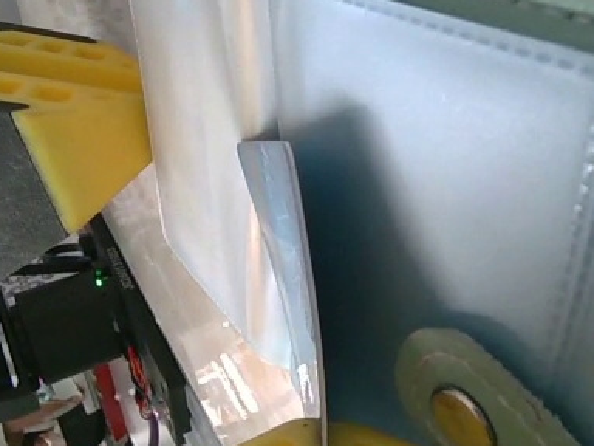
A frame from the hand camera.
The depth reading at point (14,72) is 183 millimetres.
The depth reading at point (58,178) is 155 millimetres.
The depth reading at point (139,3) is 146 millimetres.
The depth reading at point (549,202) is 61 millimetres.
